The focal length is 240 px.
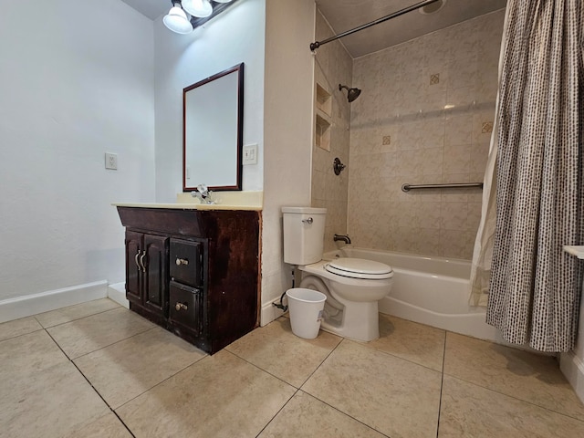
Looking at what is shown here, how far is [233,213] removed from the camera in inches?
49.4

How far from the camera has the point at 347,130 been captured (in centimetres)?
245

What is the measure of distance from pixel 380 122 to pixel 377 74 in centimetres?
48

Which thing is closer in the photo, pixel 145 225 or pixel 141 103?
pixel 145 225

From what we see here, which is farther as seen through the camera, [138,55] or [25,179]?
[138,55]

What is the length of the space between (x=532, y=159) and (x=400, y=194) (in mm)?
1237

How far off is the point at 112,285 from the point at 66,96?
1368mm

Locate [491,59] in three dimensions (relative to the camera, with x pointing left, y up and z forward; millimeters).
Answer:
(-1560, 1246, 1877)

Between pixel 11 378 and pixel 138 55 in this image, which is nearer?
pixel 11 378

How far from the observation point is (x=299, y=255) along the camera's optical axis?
1500 mm

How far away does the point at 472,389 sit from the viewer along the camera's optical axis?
98cm

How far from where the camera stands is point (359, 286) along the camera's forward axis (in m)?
1.27

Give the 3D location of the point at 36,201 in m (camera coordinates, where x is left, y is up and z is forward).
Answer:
(1.62, 0.11, 1.53)

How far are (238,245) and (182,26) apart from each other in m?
1.61

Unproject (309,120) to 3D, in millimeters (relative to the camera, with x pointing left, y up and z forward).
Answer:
(-136, 751, 1837)

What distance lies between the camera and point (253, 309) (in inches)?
55.4

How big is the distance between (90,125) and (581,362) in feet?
9.90

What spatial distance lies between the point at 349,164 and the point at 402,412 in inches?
82.4

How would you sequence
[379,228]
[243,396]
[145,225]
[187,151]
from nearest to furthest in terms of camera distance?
[243,396] → [145,225] → [187,151] → [379,228]

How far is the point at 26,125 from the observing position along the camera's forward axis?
148 centimetres

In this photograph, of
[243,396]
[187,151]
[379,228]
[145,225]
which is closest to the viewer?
[243,396]

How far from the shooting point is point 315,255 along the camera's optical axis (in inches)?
61.9

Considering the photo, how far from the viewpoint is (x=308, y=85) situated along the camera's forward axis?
1.80 metres
